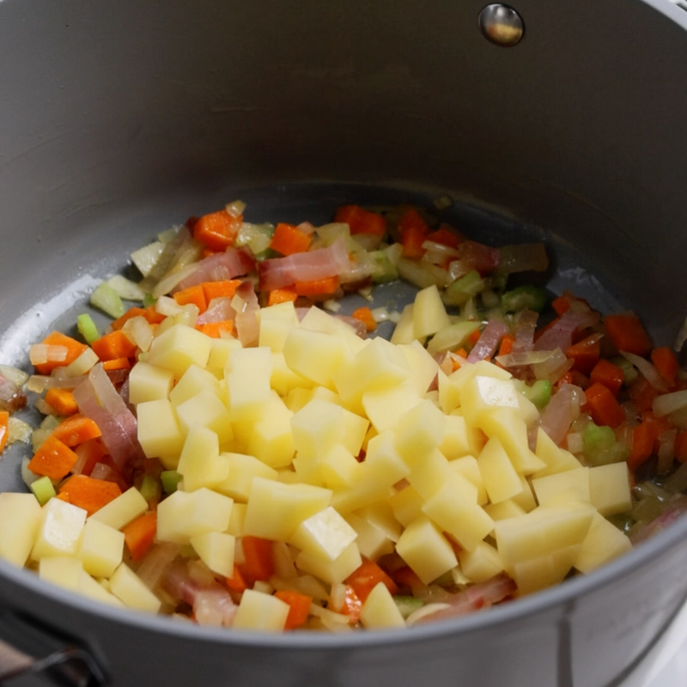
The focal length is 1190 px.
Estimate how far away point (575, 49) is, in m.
0.33
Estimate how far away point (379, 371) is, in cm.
30.1
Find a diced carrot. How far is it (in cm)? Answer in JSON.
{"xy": [90, 492], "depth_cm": 30.8}
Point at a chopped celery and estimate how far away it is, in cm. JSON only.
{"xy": [524, 299], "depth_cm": 35.5}
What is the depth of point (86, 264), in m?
0.37
